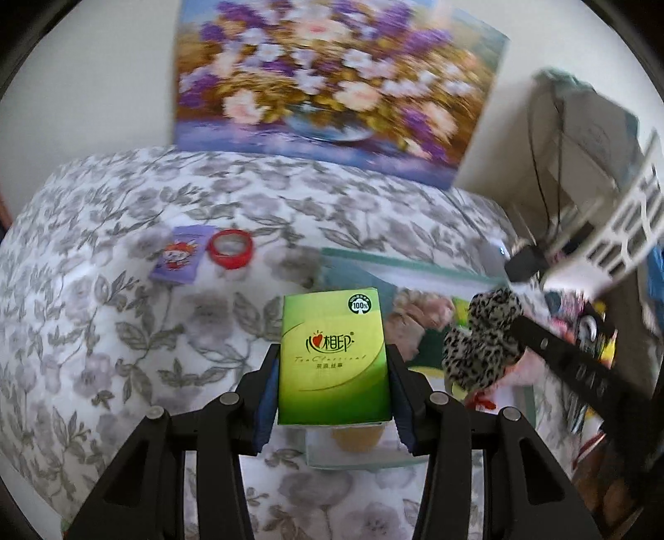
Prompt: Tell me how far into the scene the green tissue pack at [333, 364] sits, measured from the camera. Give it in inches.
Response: 4.0 inches from the camera.

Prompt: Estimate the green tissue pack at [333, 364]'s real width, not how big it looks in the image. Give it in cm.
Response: It's about 4.5 centimeters across.

